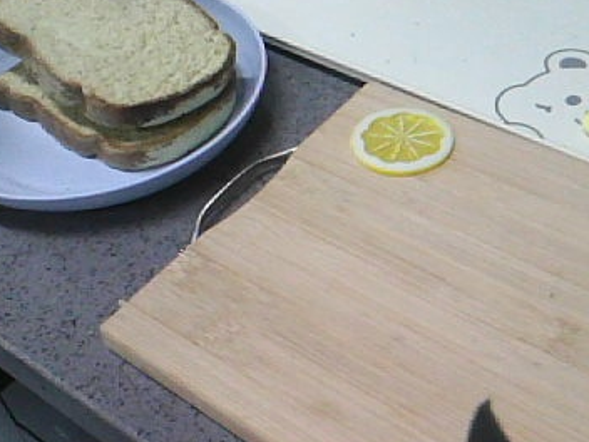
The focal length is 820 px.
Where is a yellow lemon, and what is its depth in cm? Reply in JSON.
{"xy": [394, 139], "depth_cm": 47.3}
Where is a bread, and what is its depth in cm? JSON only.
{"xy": [119, 47], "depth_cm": 49.1}
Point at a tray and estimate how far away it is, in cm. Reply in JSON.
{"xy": [509, 29], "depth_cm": 56.5}
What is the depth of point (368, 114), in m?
0.49
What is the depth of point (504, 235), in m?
0.42
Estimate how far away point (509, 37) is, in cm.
55.9
